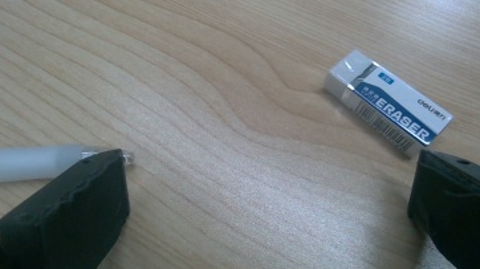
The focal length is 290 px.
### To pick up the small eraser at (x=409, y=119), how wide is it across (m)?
Just about 0.020 meters.

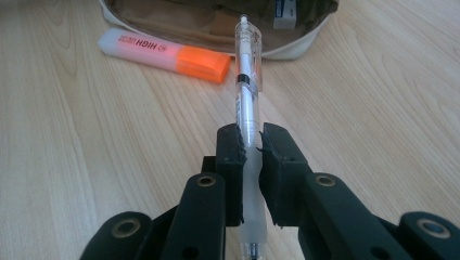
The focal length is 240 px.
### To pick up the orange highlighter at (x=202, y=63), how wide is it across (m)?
Just about 0.023 meters.

